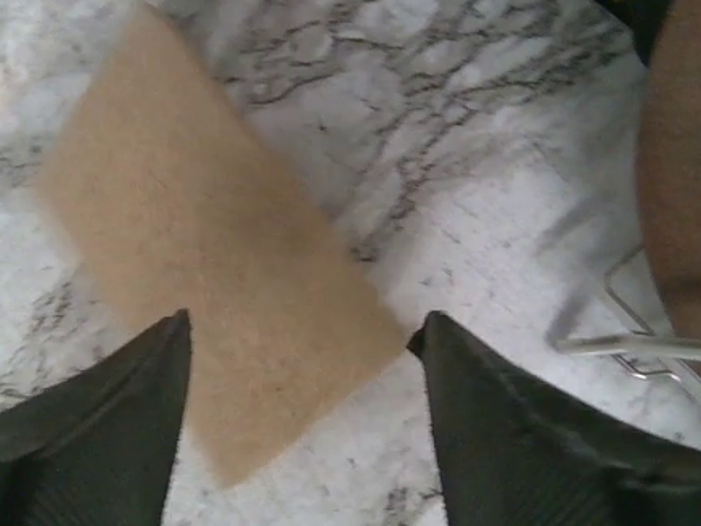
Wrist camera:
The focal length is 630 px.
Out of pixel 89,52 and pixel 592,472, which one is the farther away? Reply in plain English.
Of pixel 89,52 and pixel 592,472, the more distant from the viewpoint is pixel 89,52.
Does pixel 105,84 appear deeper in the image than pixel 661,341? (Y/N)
Y
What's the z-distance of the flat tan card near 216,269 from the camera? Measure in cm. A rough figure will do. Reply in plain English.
As far as I can tell, the flat tan card near 216,269 is 24 centimeters from the camera.
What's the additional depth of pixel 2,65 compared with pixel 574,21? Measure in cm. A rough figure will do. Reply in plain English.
The additional distance from the camera to pixel 2,65, beyond pixel 574,21, is 4 centimeters.
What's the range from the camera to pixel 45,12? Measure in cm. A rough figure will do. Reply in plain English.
The distance from the camera to pixel 45,12 is 28 centimeters.
